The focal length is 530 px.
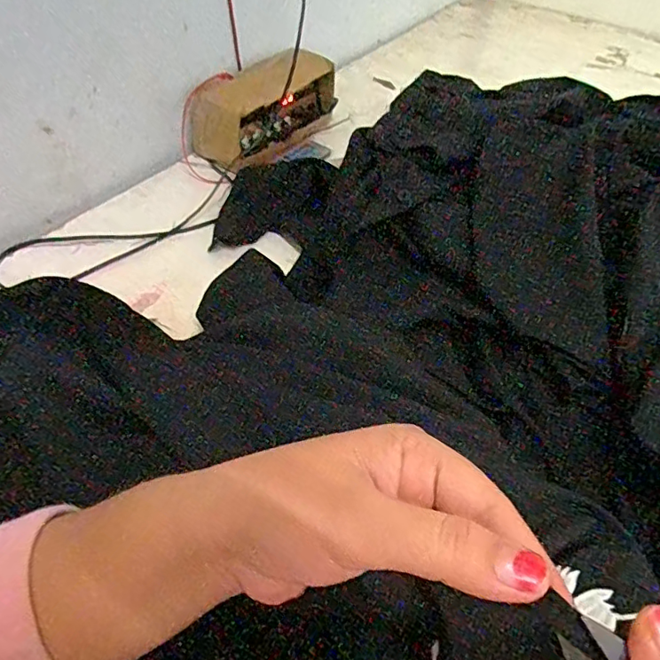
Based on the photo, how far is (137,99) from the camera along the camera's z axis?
552 millimetres

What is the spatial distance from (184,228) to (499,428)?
352 millimetres

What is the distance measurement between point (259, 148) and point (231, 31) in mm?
137

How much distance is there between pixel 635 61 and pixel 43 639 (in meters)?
1.069

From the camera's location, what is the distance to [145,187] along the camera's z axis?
58.3cm

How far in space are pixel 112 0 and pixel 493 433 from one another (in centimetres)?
50.2

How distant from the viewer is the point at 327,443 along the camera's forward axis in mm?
193

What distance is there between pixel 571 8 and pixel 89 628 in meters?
1.245

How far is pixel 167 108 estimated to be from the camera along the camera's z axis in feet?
1.915

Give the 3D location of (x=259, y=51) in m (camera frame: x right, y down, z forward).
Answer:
(-0.086, -0.340, 0.654)

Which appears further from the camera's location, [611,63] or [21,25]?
[611,63]

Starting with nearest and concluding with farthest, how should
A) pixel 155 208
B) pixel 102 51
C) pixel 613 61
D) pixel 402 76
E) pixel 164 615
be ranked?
pixel 164 615, pixel 102 51, pixel 155 208, pixel 402 76, pixel 613 61

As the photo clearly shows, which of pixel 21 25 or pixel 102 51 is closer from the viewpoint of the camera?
pixel 21 25

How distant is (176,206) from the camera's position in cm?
56.4

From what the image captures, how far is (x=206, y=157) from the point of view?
2.029 ft

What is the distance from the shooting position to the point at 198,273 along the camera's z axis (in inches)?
19.76

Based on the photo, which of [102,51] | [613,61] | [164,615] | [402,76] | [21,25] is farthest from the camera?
[613,61]

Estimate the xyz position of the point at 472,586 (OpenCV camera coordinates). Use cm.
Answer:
(4.1, 7.4, 15.3)

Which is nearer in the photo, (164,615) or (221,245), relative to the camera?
(164,615)

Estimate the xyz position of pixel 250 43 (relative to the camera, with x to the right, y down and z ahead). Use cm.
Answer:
(-9.4, -34.0, 63.6)

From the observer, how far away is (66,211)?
0.545 m

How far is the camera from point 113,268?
50.2cm

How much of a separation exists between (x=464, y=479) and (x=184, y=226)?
0.434 metres
